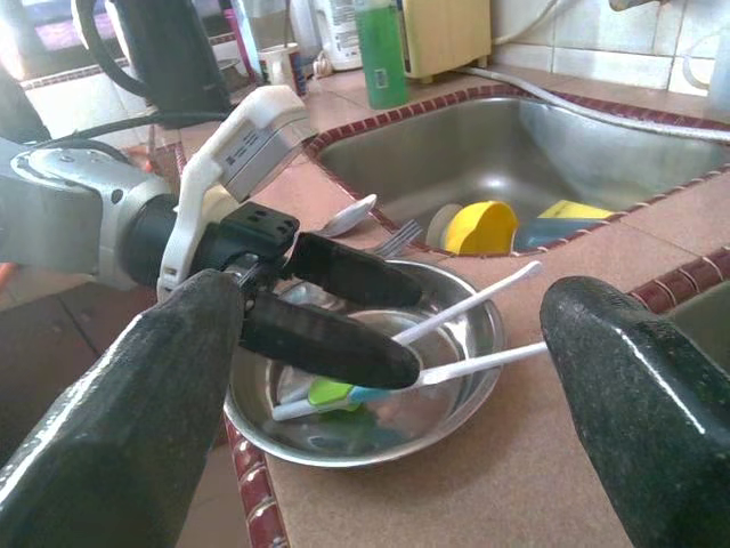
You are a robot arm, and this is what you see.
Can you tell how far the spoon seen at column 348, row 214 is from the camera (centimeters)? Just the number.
37.9
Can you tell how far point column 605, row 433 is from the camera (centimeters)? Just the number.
7.5
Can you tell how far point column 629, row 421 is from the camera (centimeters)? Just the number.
6.9
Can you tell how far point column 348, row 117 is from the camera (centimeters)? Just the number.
68.8
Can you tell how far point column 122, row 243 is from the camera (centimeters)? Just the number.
22.1
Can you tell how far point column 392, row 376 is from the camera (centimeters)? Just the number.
18.6
